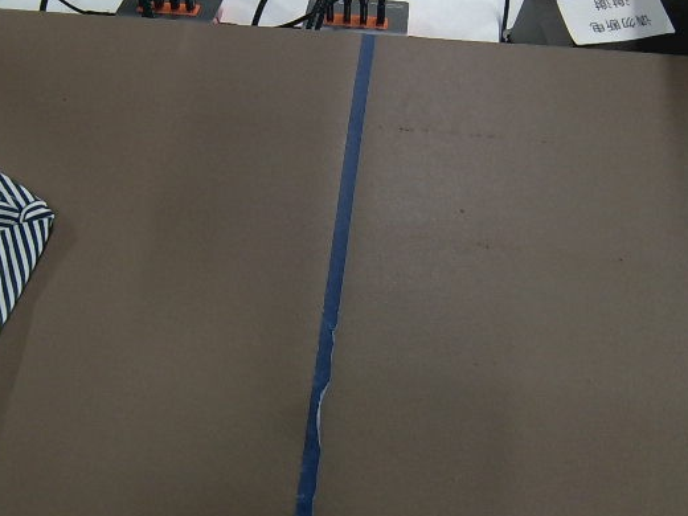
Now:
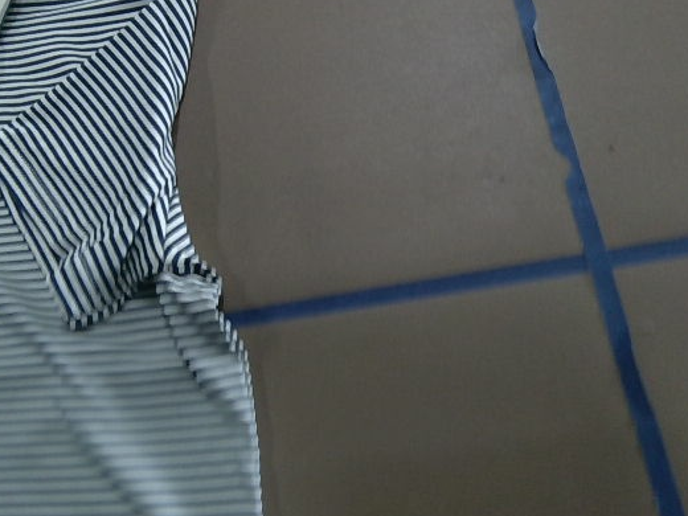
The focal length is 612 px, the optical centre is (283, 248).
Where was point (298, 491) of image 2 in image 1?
out of view
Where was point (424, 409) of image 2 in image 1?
out of view
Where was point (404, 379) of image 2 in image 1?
out of view
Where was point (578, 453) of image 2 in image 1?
out of view
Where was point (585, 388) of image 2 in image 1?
out of view
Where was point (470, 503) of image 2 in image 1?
out of view
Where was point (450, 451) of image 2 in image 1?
out of view
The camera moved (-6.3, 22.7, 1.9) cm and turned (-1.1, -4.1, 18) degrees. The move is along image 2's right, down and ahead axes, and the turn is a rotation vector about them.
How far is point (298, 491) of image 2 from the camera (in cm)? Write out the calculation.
Match in image 1: out of view, so can't triangulate
Depth ≈ 29.1 cm
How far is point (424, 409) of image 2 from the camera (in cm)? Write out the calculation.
Match in image 1: out of view, so can't triangulate
Depth ≈ 28.8 cm
